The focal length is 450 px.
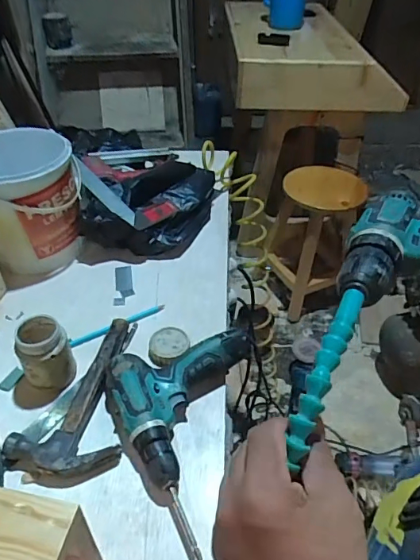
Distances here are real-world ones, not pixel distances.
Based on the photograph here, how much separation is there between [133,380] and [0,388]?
200 mm

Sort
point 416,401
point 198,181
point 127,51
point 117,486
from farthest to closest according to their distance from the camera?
point 127,51 → point 416,401 → point 198,181 → point 117,486

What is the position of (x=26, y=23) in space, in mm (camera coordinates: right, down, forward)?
(-757, -1058, 1876)

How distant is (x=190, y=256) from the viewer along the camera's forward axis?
82.1 centimetres

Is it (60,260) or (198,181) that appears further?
(198,181)

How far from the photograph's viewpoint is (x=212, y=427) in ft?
1.900

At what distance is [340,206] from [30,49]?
1.459 m

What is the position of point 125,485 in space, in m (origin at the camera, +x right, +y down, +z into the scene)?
(-0.099, 0.242, 0.525)

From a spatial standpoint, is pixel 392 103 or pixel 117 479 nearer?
pixel 117 479

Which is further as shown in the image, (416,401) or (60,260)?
(416,401)

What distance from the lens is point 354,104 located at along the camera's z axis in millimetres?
1521

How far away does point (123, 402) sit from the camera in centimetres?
55.1

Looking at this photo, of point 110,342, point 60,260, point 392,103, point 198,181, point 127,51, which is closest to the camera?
point 110,342

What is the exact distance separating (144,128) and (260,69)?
3.139 feet

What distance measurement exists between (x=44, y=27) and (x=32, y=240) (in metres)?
1.708

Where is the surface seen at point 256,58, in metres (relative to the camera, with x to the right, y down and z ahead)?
(0.151, -0.726, 1.492)

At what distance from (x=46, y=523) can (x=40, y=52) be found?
2.154m

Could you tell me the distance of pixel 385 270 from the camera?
0.333m

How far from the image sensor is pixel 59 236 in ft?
2.560

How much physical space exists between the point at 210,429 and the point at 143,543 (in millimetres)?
153

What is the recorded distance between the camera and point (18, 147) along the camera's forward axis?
739 mm

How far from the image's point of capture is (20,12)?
5.933 feet

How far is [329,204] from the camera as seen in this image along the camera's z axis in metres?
1.522
